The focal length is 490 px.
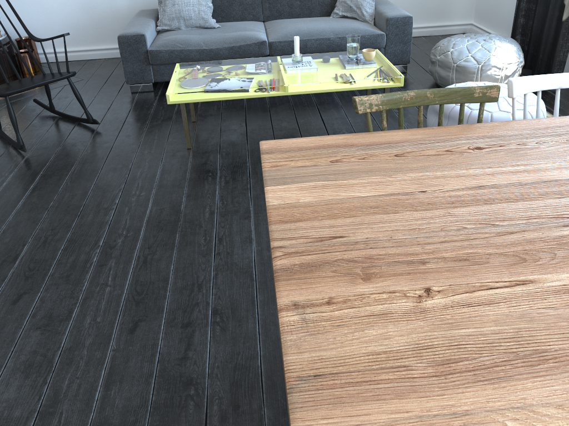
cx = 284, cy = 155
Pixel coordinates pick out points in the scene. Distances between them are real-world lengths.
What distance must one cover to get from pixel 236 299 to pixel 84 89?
298 centimetres

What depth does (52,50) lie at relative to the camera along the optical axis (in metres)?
4.93

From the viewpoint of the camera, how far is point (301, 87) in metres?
2.93

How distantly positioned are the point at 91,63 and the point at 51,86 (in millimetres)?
681

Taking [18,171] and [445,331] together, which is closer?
[445,331]

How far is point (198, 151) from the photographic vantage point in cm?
303

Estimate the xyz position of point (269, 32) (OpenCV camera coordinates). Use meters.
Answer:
(-0.13, -1.05, 4.18)

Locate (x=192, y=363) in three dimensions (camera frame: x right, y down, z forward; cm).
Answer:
(-31, 70, 164)

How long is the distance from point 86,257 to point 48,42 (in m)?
3.49

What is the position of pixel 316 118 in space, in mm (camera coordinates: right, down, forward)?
(222, -249, 3396)

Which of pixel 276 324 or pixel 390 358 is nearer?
pixel 390 358

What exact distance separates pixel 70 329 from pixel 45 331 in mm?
92

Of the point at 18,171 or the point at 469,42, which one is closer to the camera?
the point at 18,171

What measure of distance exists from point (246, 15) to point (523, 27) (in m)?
2.38

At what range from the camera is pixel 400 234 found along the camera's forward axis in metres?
1.06

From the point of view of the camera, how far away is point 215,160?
2918 millimetres

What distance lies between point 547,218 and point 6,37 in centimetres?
488

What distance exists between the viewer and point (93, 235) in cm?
230

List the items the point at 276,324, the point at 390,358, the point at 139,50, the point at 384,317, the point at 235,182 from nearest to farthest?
1. the point at 390,358
2. the point at 384,317
3. the point at 276,324
4. the point at 235,182
5. the point at 139,50

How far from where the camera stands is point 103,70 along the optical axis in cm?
465

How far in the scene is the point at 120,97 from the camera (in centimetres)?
395

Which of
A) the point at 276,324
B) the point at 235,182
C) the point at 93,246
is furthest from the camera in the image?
the point at 235,182

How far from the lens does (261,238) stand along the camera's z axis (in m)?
2.23
